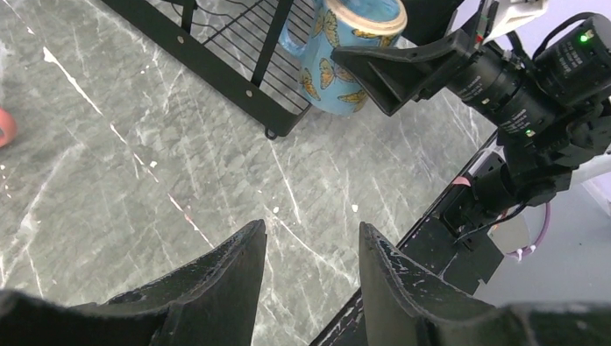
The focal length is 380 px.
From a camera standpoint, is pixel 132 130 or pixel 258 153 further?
pixel 258 153

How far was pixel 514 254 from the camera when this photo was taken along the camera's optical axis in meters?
0.553

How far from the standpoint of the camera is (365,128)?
1.825 ft

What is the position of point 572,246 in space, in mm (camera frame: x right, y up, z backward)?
(459, -126, -615)

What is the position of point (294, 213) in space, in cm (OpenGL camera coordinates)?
(-1.2, -4.8, -45.3)

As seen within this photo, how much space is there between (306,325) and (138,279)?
17.4 centimetres

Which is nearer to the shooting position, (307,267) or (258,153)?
(307,267)

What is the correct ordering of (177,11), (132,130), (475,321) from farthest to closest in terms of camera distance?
1. (177,11)
2. (132,130)
3. (475,321)

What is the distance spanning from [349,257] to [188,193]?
0.656 ft

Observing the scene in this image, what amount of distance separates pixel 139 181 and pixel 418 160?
383 mm

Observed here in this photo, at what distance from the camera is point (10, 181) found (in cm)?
36.1

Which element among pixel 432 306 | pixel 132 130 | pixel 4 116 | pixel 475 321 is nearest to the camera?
pixel 475 321

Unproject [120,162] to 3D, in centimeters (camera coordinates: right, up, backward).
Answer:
(-19.2, 1.1, -40.5)

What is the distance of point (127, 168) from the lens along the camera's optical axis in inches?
15.93

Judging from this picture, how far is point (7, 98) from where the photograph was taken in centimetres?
39.2

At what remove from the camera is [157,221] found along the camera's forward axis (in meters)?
0.392

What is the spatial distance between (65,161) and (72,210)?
0.052 metres

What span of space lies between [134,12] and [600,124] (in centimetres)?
50.6

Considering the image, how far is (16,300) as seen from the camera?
0.116 feet

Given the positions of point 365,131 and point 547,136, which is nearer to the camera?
point 547,136

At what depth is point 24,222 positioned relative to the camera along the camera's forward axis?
13.78 inches

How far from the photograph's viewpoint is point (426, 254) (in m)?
0.495

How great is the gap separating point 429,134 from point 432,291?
56.0cm
